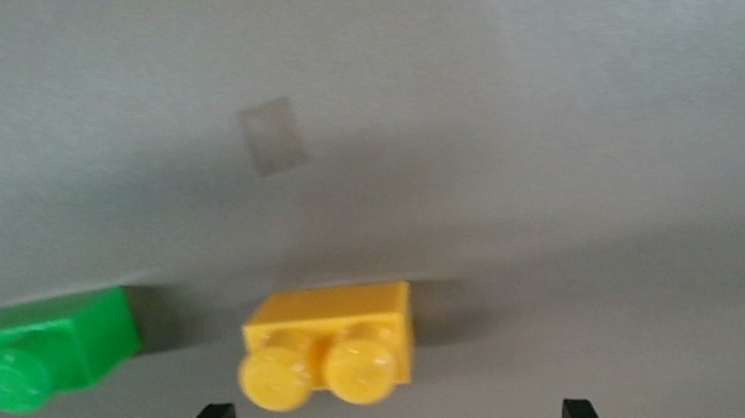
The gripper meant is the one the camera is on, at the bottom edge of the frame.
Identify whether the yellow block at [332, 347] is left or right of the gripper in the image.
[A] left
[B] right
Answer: [A]
